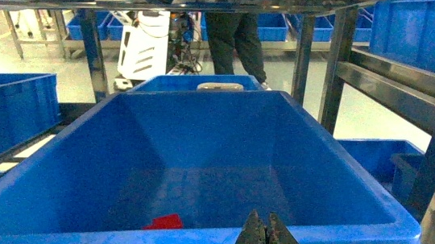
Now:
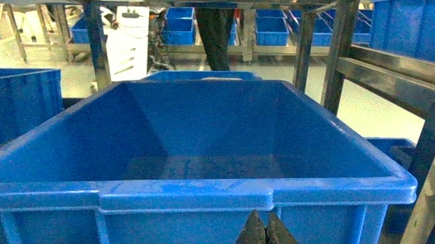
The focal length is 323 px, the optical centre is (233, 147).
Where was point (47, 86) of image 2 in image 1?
[42, 92]
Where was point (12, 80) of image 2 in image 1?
[6, 89]
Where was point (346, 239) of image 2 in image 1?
out of view
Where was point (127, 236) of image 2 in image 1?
out of view
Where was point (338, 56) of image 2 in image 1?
[338, 61]
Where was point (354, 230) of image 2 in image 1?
out of view
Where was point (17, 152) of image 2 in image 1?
[7, 191]
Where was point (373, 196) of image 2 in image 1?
out of view
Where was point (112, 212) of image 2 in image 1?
out of view
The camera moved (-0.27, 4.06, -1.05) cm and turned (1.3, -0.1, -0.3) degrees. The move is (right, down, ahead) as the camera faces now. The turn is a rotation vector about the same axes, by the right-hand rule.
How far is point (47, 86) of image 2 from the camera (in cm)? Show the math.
Same point in image 1: (42, 92)
Lens distortion: small
Corrected for the turn = (42, 92) rotated by (-1.3, 0.1, 0.3) degrees = (44, 99)
Parallax in y = 99 - 86 = 13 px
Pixels from centre = 99 - 147 = -48 px
Depth = (focal length · move down - pixels from centre · move ahead) / parallax = (323 · 4.06 - (-48) · (-1.05)) / 13 = (1311.38 - 50.4) / 13 = 1260.98 / 13 = 97.0 cm
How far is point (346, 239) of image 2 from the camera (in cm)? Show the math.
Same point in image 1: out of view, so can't triangulate
Depth ≈ 26.1 cm
